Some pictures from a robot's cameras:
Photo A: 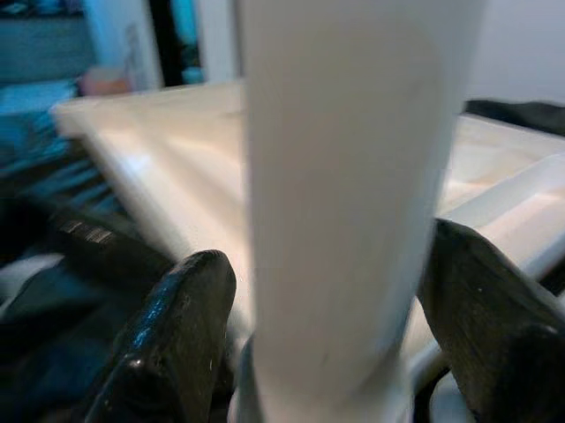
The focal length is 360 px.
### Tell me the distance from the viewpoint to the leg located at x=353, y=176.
6.0 centimetres

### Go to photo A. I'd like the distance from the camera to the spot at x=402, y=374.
8.6 centimetres

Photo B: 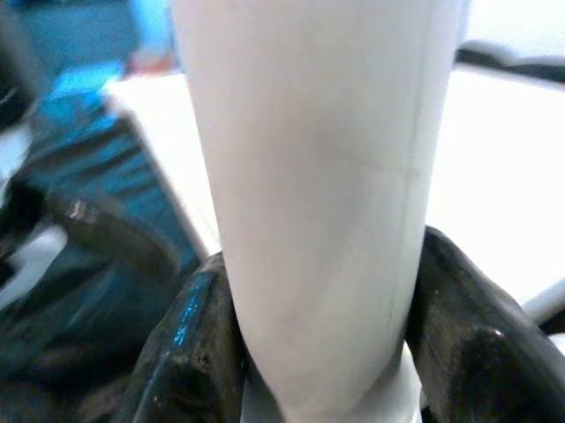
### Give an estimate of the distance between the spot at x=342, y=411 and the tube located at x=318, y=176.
4.6 centimetres

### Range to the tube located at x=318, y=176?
5.3 centimetres

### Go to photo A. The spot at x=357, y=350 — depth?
7.5 centimetres

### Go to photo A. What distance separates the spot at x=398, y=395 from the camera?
8.3 centimetres

